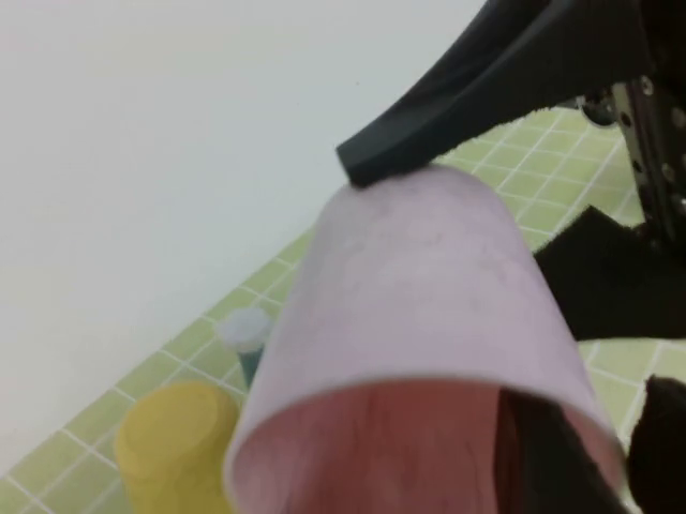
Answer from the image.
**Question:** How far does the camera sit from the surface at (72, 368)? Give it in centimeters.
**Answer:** Around 49.7 cm.

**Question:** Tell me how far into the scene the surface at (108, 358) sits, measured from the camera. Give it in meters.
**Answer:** Around 0.523 m.

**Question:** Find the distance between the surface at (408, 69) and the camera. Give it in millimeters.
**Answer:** About 734 mm.

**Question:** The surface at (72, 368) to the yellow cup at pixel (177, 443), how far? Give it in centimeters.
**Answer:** 23.6 cm or so.

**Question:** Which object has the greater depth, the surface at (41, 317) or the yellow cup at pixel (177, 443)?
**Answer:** the surface at (41, 317)

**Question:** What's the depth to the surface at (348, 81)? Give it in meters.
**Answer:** Depth: 0.653 m.

